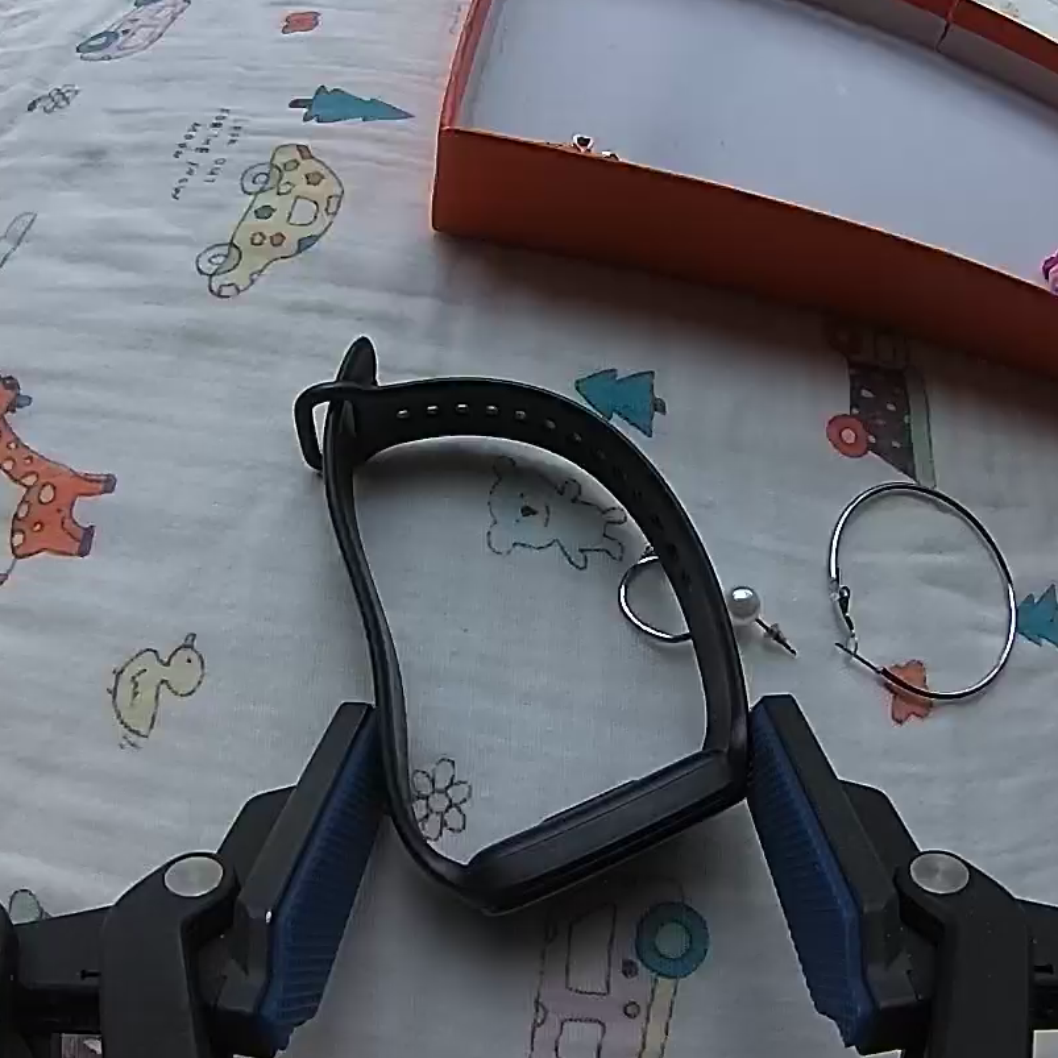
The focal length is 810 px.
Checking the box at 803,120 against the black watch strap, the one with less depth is the black watch strap.
